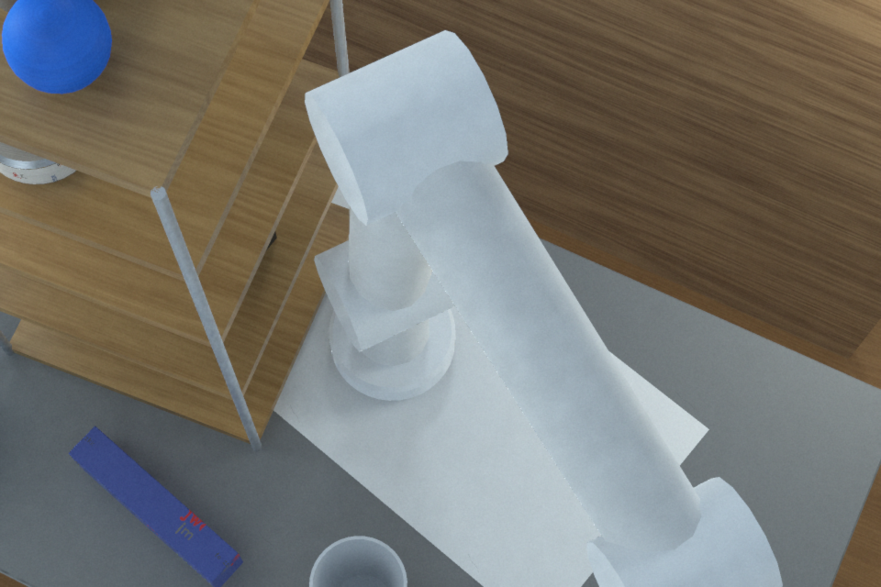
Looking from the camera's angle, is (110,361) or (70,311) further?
(110,361)

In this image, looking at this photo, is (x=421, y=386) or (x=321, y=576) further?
(x=421, y=386)

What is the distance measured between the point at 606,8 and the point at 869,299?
0.62m

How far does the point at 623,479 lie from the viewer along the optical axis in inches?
43.06

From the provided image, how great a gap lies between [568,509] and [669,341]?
0.20 m

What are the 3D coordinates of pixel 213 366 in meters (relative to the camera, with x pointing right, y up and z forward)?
(-0.203, -0.065, 1.444)

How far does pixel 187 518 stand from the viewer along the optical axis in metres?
1.52

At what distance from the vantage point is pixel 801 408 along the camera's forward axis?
5.264ft

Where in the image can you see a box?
(156, 507)

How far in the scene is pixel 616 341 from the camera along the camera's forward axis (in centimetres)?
162.8

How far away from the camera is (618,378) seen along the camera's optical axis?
3.613 ft

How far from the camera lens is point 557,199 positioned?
7.800 feet

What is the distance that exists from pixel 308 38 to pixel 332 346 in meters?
0.44

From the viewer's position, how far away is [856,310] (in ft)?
7.38

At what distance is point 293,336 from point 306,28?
1.516 feet

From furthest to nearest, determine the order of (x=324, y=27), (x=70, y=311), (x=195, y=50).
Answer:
(x=324, y=27) > (x=70, y=311) > (x=195, y=50)

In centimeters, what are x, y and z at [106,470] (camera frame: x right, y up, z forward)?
(-31.6, -16.8, 153.3)

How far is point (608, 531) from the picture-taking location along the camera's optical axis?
3.661 ft
